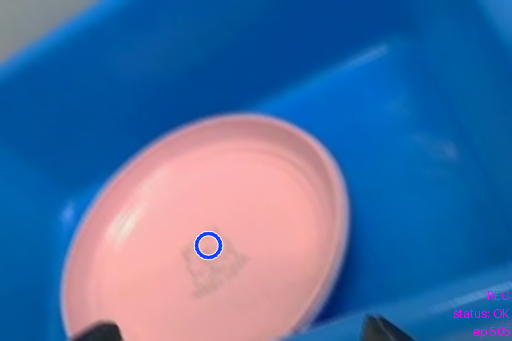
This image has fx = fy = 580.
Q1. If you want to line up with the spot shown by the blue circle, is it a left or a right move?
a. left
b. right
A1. a.

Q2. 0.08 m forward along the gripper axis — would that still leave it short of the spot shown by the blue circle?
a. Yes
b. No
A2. a.

